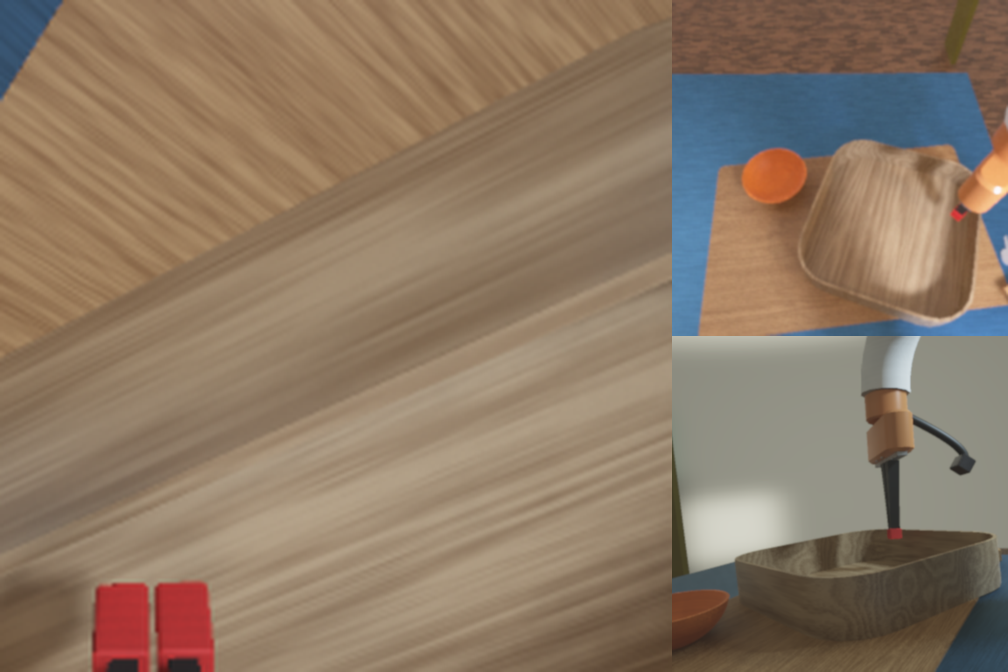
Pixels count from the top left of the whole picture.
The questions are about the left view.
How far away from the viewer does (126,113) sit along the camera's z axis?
132 millimetres

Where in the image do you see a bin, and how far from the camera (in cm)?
(479,568), 21.9 cm

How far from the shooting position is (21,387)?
137 mm

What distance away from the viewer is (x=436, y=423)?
0.608ft

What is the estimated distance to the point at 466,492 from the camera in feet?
0.658

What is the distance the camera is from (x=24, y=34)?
0.402ft

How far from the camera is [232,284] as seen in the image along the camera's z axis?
0.449 feet

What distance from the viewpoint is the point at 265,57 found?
13.5cm
